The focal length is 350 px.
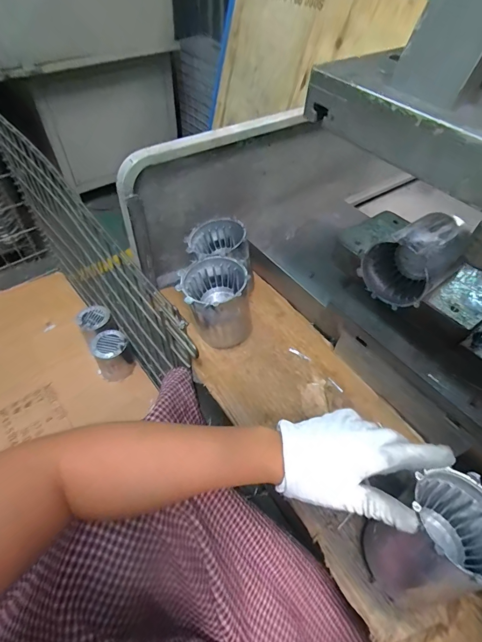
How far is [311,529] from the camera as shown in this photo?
15.79 inches

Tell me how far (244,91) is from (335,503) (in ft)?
5.653

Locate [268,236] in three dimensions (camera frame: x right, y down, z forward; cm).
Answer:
(5.1, -15.8, 64.7)

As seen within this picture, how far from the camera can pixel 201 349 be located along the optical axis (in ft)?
1.761

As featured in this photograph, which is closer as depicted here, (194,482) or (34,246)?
(194,482)

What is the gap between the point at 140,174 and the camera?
0.469 m

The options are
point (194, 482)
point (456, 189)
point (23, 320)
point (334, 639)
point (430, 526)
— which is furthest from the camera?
point (23, 320)

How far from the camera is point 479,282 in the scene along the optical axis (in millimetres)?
463

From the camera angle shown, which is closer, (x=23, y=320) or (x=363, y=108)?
(x=363, y=108)

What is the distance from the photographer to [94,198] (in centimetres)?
200.6

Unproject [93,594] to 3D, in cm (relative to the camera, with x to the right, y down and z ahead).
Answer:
(-13.8, 25.6, 32.4)

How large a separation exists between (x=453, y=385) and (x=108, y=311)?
82.2 centimetres

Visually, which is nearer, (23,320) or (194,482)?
(194,482)

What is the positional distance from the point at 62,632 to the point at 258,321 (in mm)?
434

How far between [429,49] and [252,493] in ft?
3.754

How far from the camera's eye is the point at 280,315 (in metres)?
0.592

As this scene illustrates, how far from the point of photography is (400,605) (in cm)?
34.9

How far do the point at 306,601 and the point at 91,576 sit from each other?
0.945ft

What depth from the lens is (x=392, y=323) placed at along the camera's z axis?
0.467 metres

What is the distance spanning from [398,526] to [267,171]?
1.904 feet

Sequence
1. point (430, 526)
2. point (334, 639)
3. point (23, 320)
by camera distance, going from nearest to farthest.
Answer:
1. point (430, 526)
2. point (334, 639)
3. point (23, 320)

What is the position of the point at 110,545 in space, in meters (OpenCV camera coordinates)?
(-0.125, 0.216, 0.332)

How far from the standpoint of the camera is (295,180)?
2.314 ft
